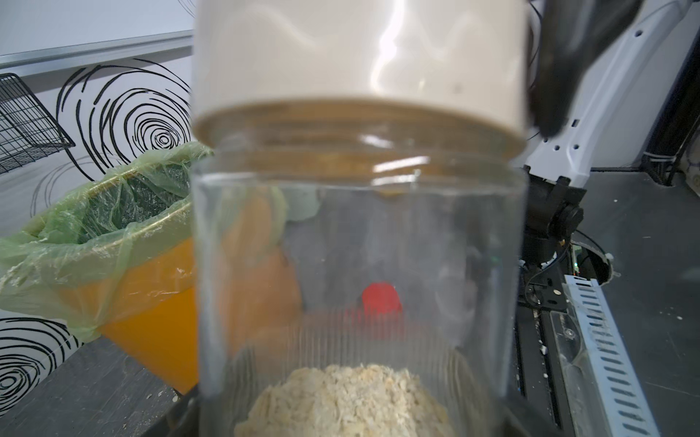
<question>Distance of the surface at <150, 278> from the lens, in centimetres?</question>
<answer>21.9 centimetres from the camera.</answer>
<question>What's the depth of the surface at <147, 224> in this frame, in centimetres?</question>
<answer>Depth: 20.7 centimetres.</answer>
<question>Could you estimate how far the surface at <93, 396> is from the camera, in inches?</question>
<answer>Somewhere near 15.4 inches.</answer>
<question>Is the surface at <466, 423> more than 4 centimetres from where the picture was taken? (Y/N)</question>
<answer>Y</answer>
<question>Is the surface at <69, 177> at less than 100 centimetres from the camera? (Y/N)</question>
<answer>Y</answer>
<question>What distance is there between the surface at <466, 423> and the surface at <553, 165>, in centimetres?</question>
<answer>Roughly 35.7 centimetres.</answer>
